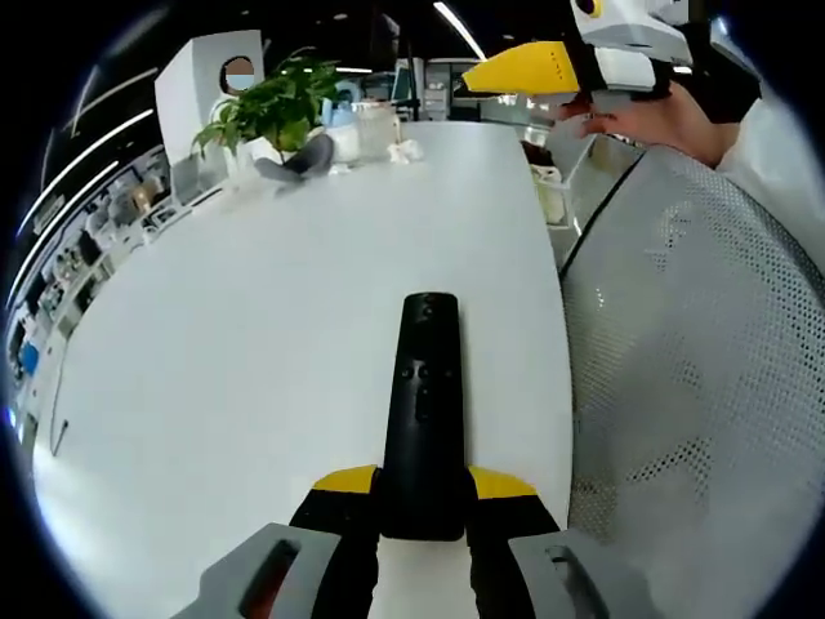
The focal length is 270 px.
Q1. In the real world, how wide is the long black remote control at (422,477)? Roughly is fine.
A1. Close to 3 centimeters.

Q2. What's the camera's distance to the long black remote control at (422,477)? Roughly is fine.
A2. Depth: 10 centimeters.

